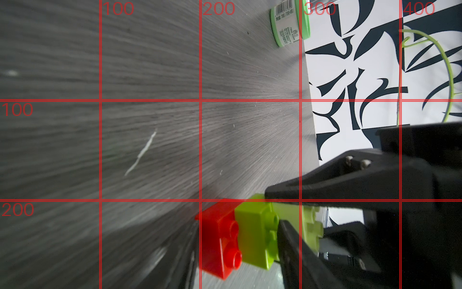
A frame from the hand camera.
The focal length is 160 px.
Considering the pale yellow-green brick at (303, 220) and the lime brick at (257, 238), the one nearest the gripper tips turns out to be the lime brick.
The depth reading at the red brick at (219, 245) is 0.085 meters.
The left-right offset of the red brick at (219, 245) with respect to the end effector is 0.007 meters to the left.
